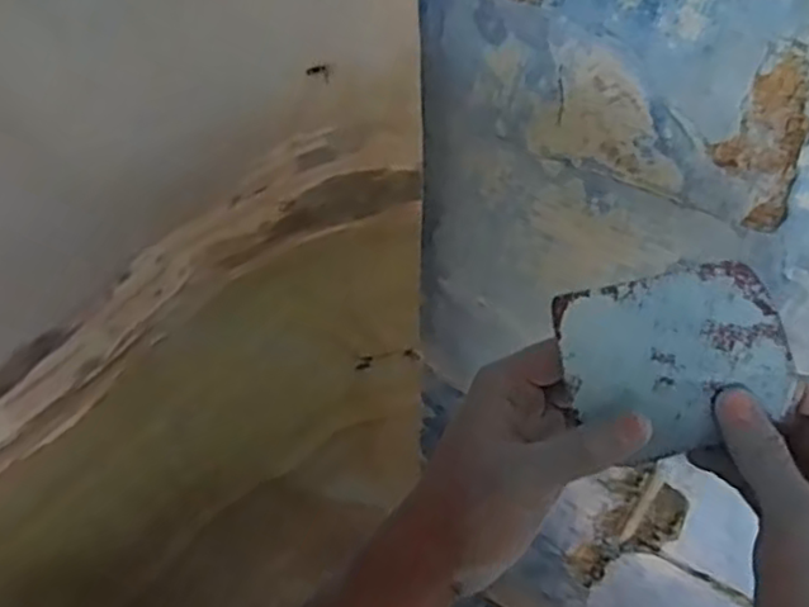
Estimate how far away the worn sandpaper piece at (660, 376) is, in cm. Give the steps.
Endpoints: (564, 400), (787, 339)
Actual span ~ 10.4 cm
Apparent span = sqrt((787 - 564)**2 + (400 - 339)**2) = 231 px
Focal length ~ 790 px
Distance = focal length * actual span / apparent span = 790 * 10.4 / 231 = 35.6 cm
